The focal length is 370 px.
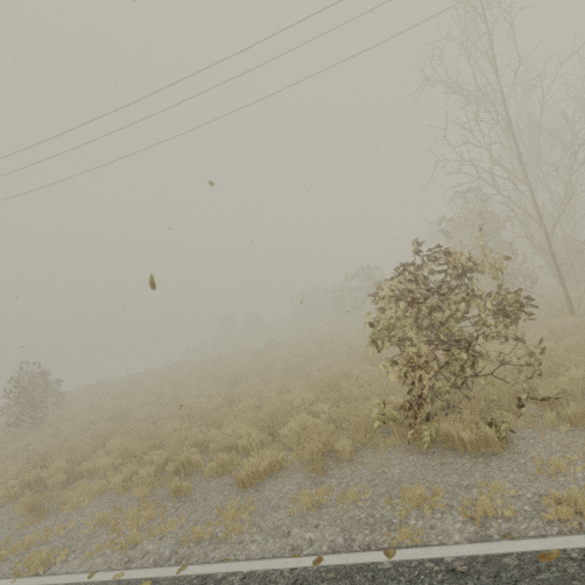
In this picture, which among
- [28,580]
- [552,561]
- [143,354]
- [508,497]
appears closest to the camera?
[552,561]

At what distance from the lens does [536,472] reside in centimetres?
457

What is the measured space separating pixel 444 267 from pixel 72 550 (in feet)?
90.2

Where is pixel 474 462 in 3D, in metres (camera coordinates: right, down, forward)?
(2.61, 2.42, 5.26)

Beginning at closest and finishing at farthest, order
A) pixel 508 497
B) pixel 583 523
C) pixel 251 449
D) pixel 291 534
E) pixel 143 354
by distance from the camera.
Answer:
pixel 583 523
pixel 508 497
pixel 291 534
pixel 251 449
pixel 143 354

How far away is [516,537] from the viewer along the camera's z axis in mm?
3652

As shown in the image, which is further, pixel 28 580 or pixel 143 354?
pixel 143 354

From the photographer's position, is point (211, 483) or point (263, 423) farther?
point (263, 423)

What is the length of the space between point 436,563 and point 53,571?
5456mm

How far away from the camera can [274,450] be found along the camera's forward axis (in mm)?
7845

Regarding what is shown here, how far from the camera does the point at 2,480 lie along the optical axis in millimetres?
10914

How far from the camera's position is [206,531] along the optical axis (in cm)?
558

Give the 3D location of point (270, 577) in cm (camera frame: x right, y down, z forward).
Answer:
(-21, 301, 406)

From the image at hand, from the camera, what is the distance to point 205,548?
5170mm

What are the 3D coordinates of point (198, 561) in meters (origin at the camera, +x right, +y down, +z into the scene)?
(-1.17, 3.39, 4.90)

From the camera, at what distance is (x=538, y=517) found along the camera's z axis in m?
3.87

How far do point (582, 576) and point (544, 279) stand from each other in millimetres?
18970

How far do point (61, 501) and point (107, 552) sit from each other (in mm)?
3148

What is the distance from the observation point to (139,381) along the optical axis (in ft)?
75.4

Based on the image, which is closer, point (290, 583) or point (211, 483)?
point (290, 583)

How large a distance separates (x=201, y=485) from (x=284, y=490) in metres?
1.97
